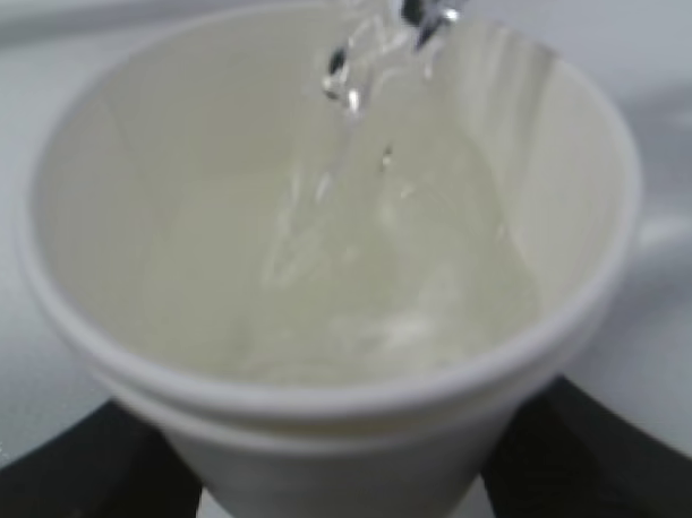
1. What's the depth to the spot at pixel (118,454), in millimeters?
74 mm
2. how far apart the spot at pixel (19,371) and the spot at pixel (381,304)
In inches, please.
5 in
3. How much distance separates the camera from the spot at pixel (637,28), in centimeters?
32 cm
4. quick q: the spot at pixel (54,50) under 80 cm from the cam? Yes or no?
Yes
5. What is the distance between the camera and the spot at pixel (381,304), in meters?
0.14 m
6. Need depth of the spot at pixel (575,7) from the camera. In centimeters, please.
35 cm
